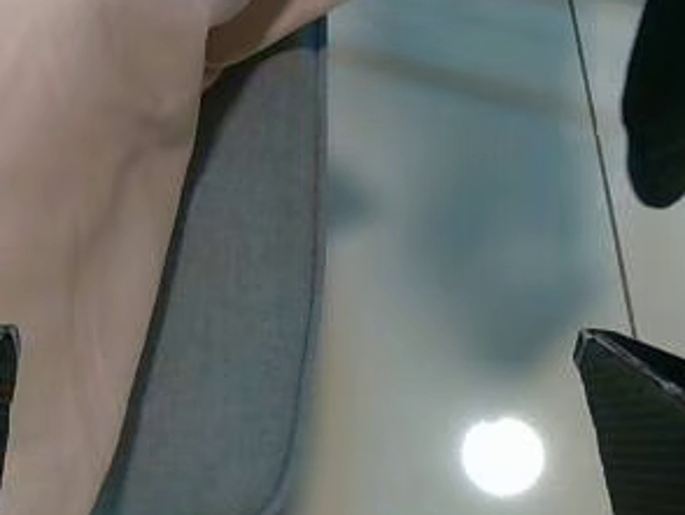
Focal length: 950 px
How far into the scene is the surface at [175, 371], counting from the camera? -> Its depth is about 435 millimetres.
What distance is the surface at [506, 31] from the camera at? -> Roughly 930 millimetres.
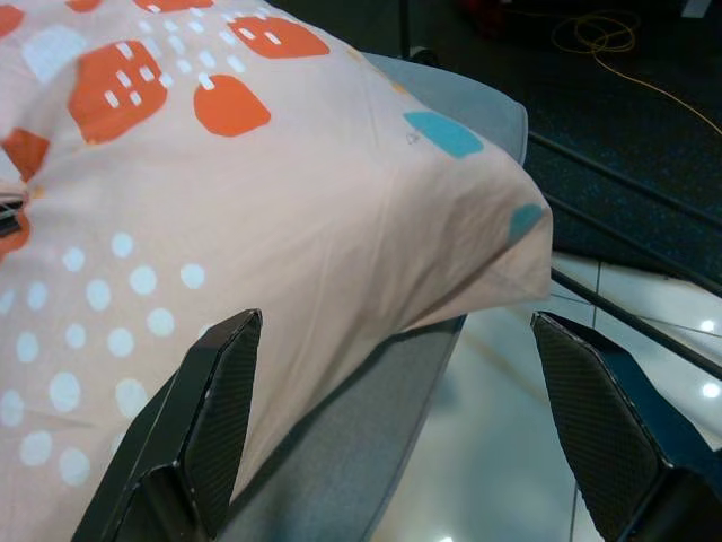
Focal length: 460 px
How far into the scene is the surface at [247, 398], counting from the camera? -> Its depth is about 99 millimetres.
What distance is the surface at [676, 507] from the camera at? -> Roughly 67 millimetres.
